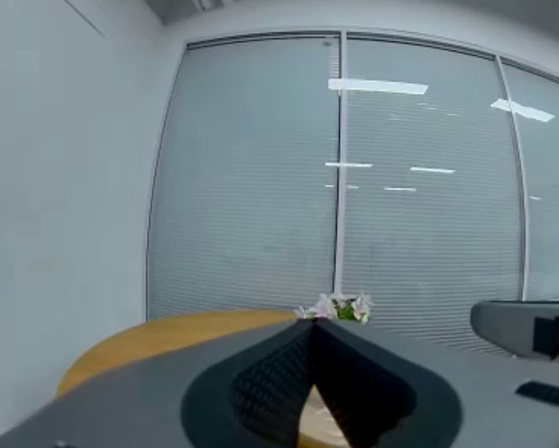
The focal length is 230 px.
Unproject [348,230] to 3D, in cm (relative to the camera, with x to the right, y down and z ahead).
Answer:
(32.2, 3.0, 103.7)

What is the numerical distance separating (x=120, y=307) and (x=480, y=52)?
2563 millimetres

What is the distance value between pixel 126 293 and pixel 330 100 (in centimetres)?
145.6

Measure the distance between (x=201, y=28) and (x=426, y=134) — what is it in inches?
61.12

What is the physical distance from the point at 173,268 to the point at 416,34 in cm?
194.4

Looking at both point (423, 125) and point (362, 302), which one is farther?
point (423, 125)

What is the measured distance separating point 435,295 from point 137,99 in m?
1.931

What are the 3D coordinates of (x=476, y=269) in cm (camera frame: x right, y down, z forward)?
(98.5, 24.9, 90.6)

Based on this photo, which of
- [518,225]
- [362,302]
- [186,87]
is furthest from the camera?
[186,87]

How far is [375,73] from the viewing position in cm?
103.5

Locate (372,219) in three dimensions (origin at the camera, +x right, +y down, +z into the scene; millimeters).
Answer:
(438, -19, 1018)

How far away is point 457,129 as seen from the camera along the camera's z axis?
94.5cm

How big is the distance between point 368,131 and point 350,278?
2.414 feet

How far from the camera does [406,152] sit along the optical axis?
997mm

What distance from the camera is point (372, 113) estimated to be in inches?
40.66

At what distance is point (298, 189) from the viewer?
3.556 ft

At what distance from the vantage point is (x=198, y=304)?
1135 millimetres

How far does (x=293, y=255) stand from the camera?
3.524 feet

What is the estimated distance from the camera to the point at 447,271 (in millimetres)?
937

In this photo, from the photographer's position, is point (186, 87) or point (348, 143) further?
point (186, 87)

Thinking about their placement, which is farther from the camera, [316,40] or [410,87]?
[316,40]

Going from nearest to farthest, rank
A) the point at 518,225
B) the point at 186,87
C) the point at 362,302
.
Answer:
the point at 362,302
the point at 518,225
the point at 186,87

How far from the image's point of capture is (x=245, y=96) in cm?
115.0
